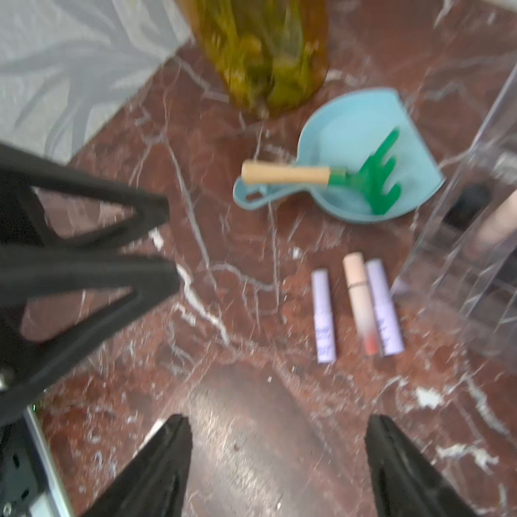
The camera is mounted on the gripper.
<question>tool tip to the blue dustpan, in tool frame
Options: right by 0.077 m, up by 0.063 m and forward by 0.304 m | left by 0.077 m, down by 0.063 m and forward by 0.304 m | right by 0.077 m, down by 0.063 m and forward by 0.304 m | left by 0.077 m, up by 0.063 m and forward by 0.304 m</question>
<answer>right by 0.077 m, up by 0.063 m and forward by 0.304 m</answer>
